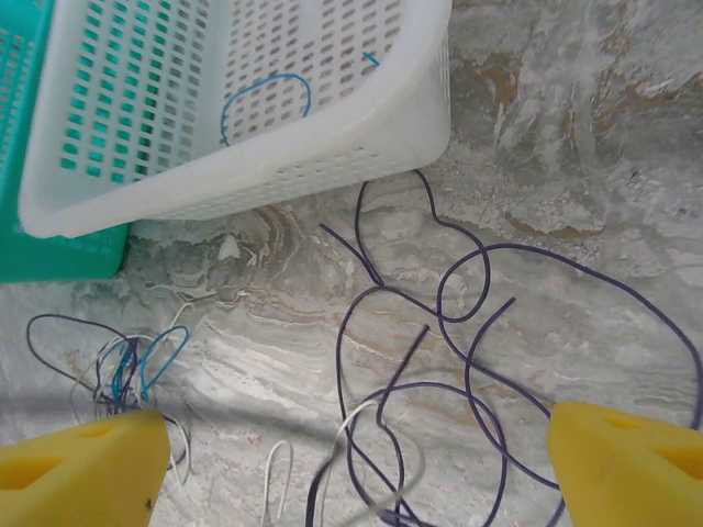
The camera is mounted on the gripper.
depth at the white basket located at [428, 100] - 0.169 m.
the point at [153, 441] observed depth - 0.089 m.
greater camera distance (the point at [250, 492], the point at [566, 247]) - The point at [250, 492].
